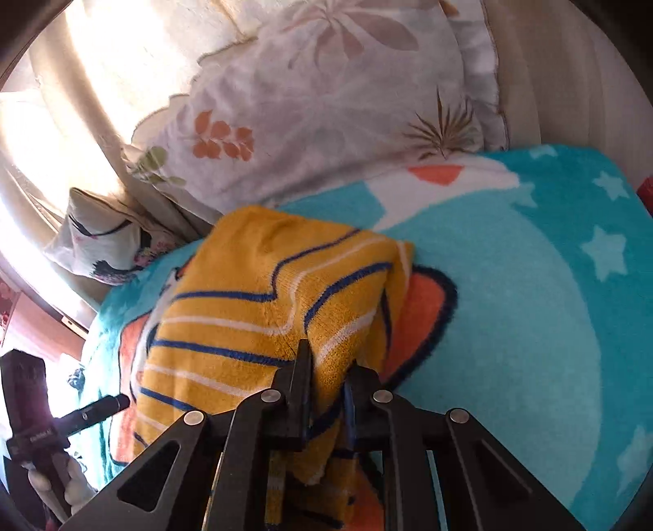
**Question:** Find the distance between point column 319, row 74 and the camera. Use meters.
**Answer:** 0.167 m

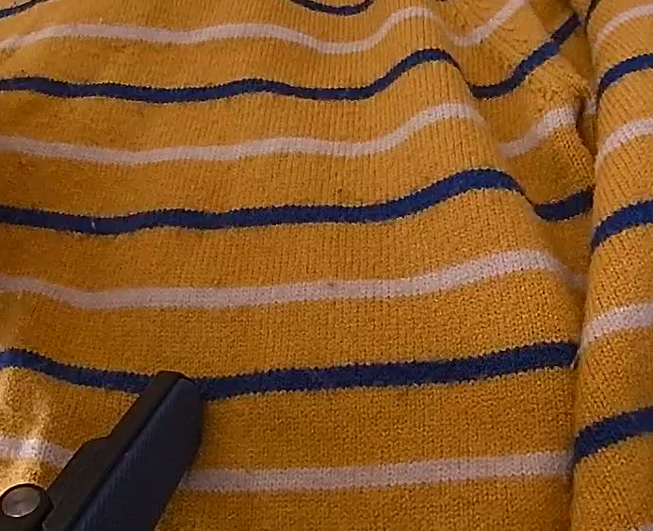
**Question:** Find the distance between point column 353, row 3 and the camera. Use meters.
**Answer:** 0.179 m

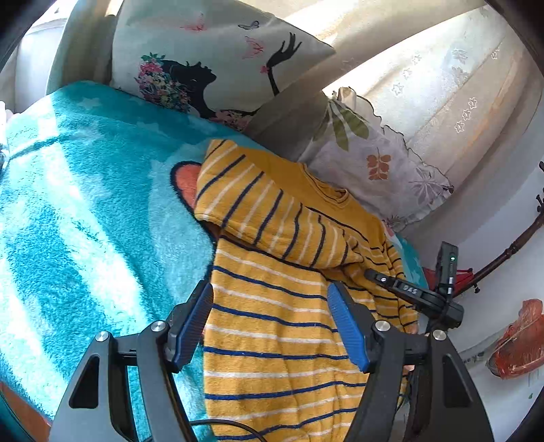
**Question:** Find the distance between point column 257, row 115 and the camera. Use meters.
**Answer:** 0.417 m

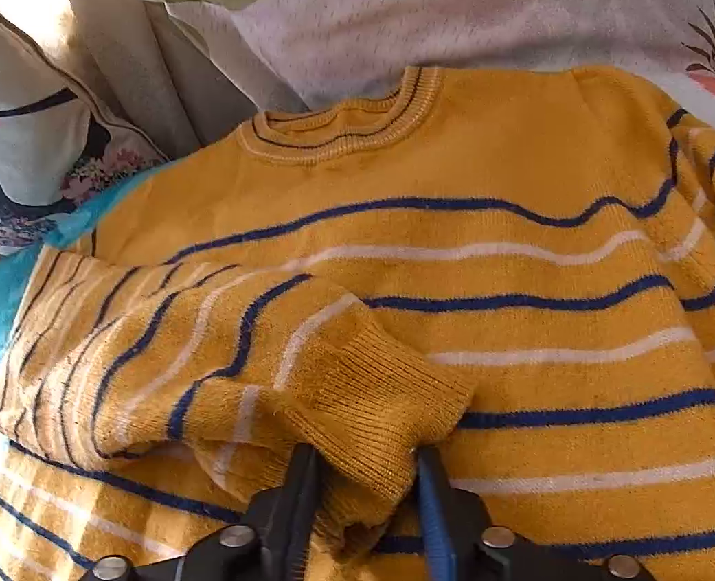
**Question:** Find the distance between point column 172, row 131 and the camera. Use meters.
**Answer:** 0.384 m

